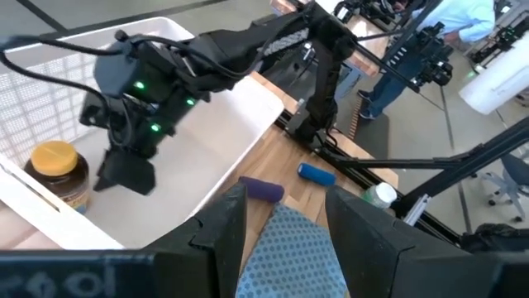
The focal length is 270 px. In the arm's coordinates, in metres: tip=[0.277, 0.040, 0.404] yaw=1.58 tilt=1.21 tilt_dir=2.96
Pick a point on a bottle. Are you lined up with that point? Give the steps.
Bottle: at (55, 165)
Where the gripper would land if it went straight down: below the image
Gap right in the image: about -0.181 m
Gap up in the image: about 0.167 m
Image right, in the arm's axes = (cos(yaw), sin(yaw)) = (cos(1.58), sin(1.58)) = (-0.009, 1.000)
Image up, in the arm's axes = (-sin(yaw), cos(yaw)) = (-1.000, -0.009)
Move = gap right * image right + gap up * image up = -0.181 * (-0.009, 1.000) + 0.167 * (-1.000, -0.009) = (-0.165, -0.183) m
Target = tip + move = (0.277, 0.040) + (-0.165, -0.183) = (0.112, -0.143) m
Distance to move = sqrt((-0.165)^2 + (-0.183)^2) = 0.246 m
Lined up (within 0.02 m)? 0.246 >= 0.02, so no
